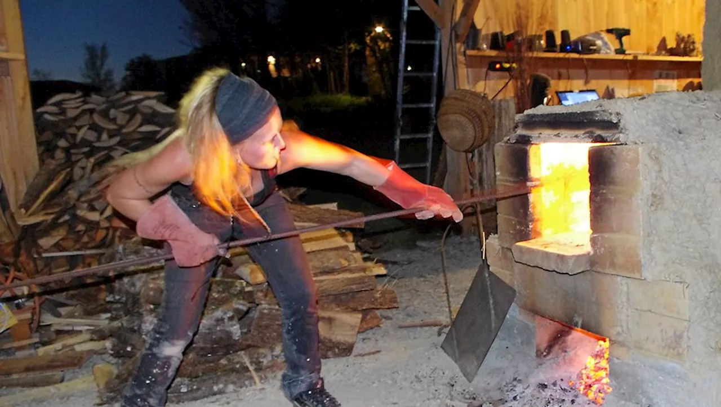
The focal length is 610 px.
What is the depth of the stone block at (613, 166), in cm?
272.1
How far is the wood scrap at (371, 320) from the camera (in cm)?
428.1
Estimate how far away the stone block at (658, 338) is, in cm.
269.3
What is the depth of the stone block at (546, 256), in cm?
302.1
